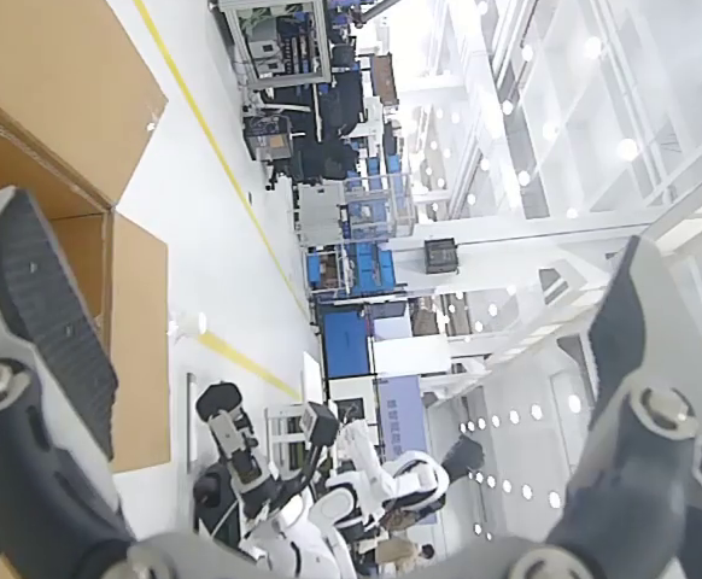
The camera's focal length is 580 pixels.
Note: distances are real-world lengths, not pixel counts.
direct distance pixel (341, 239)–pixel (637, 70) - 3.62 m
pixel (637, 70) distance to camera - 5.38 m
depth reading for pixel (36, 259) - 0.11 m
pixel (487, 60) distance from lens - 7.09 m
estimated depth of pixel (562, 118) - 6.60 m
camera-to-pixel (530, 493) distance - 7.54 m
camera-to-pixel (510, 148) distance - 7.28 m
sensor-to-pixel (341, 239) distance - 6.84 m
